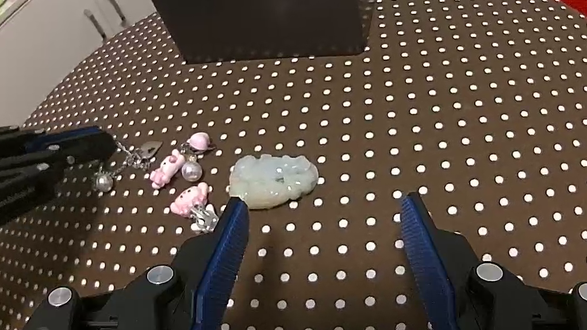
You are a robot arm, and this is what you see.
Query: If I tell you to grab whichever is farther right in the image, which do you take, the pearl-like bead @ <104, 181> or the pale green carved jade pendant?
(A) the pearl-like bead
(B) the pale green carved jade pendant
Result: (B)
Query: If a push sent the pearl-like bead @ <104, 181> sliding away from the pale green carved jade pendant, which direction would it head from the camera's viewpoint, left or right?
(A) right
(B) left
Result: (B)
